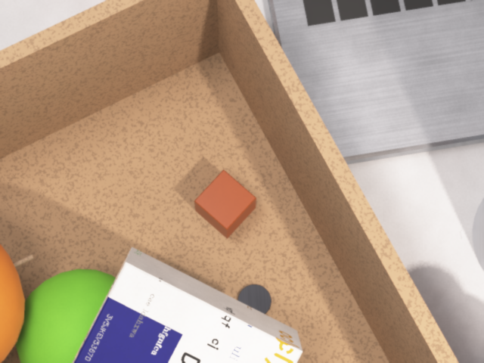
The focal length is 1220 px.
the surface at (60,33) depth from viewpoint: 58 centimetres
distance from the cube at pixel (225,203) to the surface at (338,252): 7 centimetres
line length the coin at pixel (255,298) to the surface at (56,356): 12 centimetres
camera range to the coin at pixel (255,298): 67 centimetres
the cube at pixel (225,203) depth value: 66 centimetres
